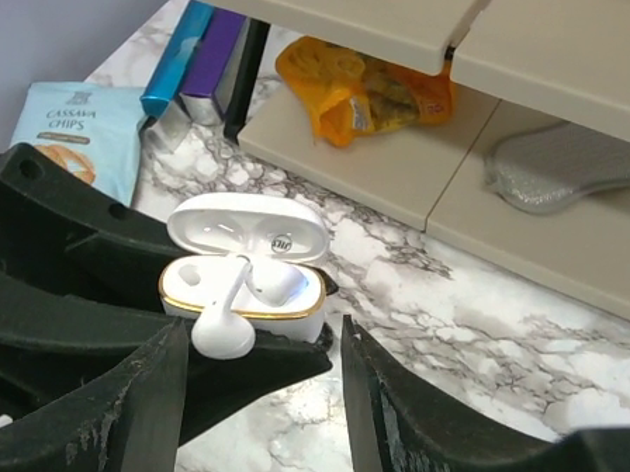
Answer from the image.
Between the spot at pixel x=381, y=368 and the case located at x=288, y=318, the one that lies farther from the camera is the case located at x=288, y=318.
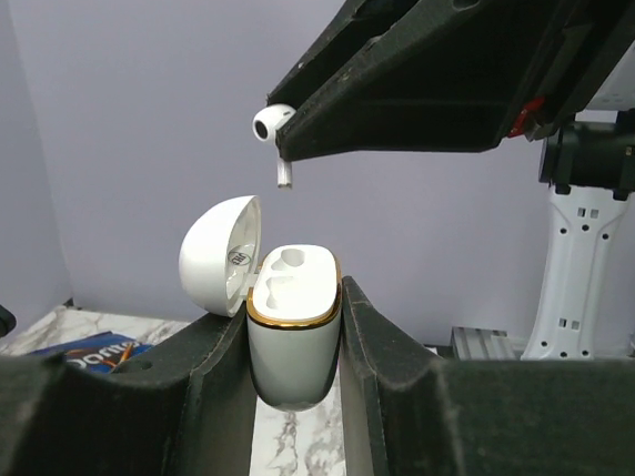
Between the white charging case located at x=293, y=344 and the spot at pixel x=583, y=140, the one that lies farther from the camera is the spot at pixel x=583, y=140.
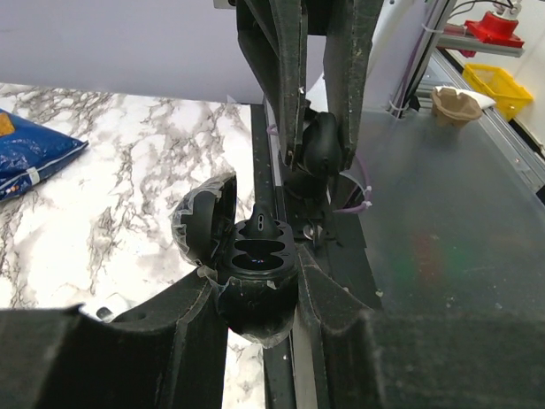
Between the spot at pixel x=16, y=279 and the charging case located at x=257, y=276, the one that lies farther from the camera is the spot at pixel x=16, y=279.
